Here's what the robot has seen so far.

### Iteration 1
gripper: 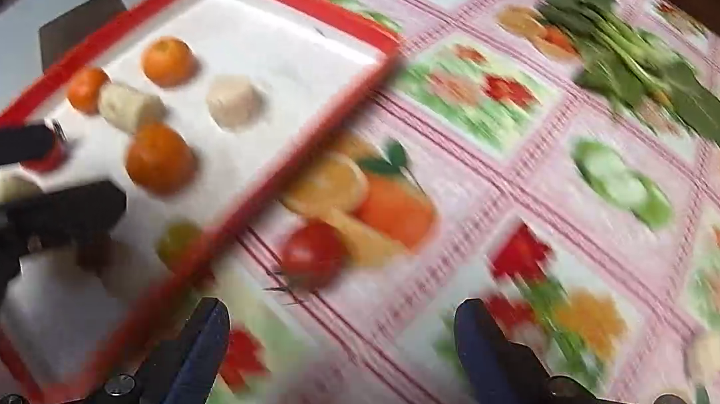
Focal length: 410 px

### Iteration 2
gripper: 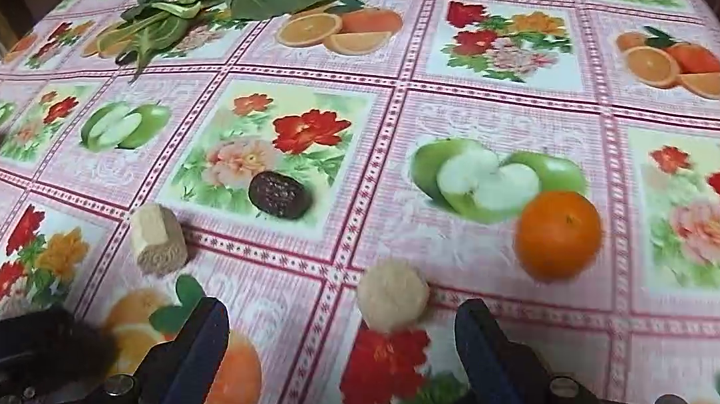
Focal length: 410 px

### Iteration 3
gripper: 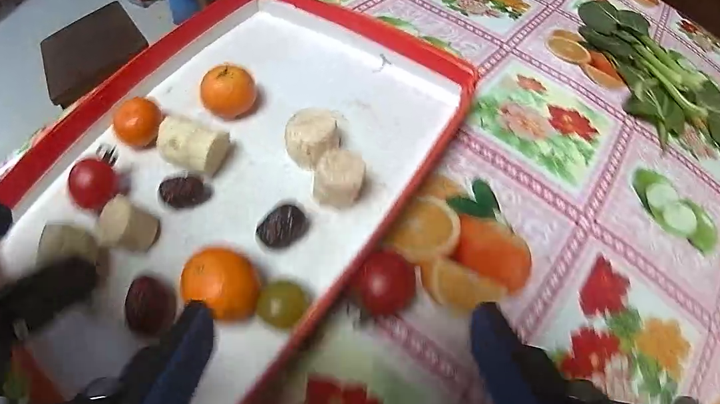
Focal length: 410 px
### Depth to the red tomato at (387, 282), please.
17.3 centimeters

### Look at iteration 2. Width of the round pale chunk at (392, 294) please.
2.4 centimeters

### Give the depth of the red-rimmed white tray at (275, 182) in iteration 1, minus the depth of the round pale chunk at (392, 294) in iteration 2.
6.8 centimeters

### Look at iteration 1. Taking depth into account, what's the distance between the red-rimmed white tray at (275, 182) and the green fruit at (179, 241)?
5.6 centimeters

